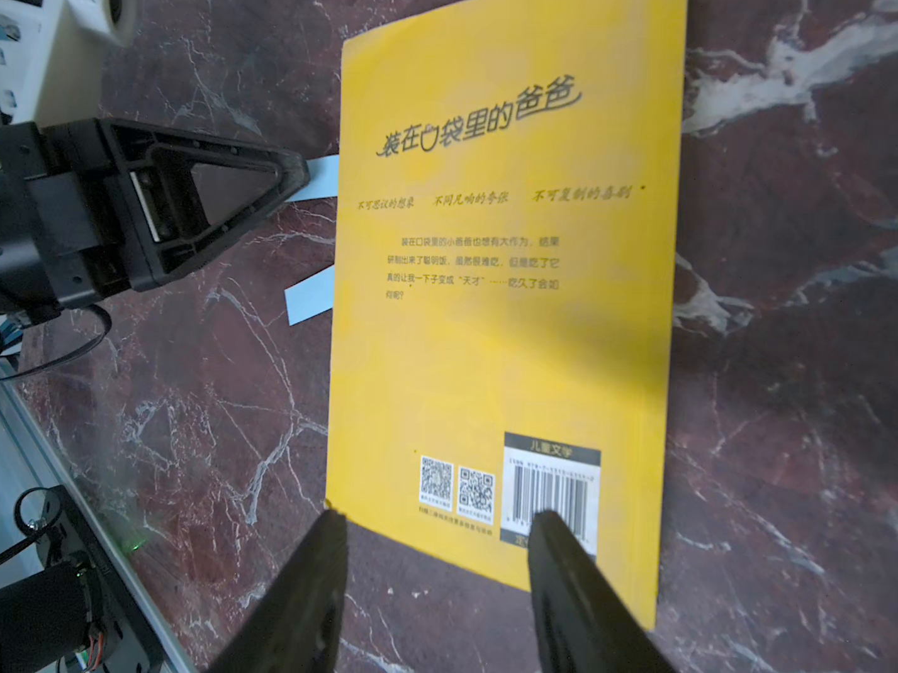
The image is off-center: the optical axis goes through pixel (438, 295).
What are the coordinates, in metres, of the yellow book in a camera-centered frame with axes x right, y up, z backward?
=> 0.029, 0.067, -0.161
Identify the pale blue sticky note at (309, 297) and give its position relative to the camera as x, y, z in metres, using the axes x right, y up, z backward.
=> -0.071, -0.004, -0.240
